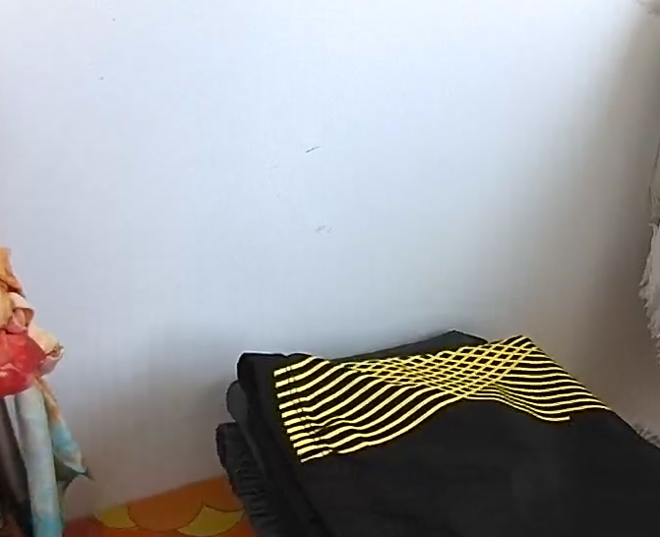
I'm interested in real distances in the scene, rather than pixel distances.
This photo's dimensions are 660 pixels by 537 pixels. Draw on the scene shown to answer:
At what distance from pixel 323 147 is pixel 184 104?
0.313ft

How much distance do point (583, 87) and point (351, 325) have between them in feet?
0.899

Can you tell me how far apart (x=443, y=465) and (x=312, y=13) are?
28.2 centimetres

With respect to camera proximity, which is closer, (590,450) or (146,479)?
(590,450)

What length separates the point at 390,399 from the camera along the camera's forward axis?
363 mm

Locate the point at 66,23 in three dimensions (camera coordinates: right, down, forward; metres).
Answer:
(-0.146, -0.144, 0.296)

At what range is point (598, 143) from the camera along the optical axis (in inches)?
19.12

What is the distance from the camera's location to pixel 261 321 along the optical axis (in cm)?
41.6

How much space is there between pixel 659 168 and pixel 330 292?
0.341m

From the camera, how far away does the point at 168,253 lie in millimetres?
372

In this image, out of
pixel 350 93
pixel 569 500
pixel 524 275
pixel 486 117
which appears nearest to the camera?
pixel 569 500

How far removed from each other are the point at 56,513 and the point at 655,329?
0.491 metres

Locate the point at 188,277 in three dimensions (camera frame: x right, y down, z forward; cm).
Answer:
(-9.1, 0.3, 38.4)

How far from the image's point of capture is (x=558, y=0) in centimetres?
41.7

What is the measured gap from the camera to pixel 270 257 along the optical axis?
404 mm

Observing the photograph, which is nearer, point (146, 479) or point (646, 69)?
point (146, 479)

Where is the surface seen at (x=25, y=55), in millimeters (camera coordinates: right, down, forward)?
(-168, -127, 292)

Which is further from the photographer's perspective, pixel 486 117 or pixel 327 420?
pixel 486 117

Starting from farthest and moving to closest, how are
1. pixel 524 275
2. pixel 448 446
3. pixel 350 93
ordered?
pixel 524 275, pixel 350 93, pixel 448 446

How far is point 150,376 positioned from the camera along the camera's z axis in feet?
1.294

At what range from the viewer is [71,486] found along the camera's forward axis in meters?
0.391

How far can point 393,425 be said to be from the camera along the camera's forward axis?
34.5cm

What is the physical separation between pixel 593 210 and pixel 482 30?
20.5cm
